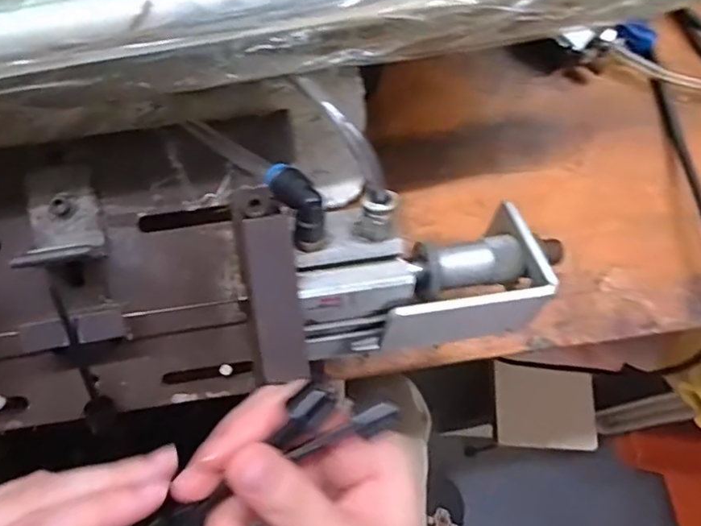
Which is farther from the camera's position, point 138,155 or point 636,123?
point 636,123

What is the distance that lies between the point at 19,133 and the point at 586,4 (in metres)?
0.274

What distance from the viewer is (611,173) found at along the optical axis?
0.410 meters

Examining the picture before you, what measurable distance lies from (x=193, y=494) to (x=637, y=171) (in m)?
0.348

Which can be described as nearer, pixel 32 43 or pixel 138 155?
pixel 32 43

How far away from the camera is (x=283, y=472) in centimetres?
18.4

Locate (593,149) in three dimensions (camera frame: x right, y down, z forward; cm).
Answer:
(14.6, -7.0, 41.1)

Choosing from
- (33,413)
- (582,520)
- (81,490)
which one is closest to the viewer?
(81,490)

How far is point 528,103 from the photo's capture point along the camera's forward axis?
413mm

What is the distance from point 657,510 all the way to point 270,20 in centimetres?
109.8

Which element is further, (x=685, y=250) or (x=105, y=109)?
(x=685, y=250)

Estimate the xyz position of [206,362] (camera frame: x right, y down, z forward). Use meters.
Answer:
(-0.079, 0.054, 0.303)

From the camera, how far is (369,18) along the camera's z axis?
241 millimetres

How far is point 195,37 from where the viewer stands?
0.722ft

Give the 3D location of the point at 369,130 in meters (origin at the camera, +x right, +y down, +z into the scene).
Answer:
(0.007, -0.083, 0.384)

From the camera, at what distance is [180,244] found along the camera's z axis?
11.69 inches

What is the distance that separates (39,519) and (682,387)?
67.7 cm

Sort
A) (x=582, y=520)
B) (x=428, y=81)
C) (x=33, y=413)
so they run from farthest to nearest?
(x=582, y=520) > (x=428, y=81) > (x=33, y=413)

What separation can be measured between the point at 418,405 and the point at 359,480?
1.369ft

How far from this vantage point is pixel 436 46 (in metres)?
0.267

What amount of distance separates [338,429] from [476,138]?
253mm

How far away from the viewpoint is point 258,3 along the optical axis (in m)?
0.227

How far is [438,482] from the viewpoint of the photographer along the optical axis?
1.019 meters
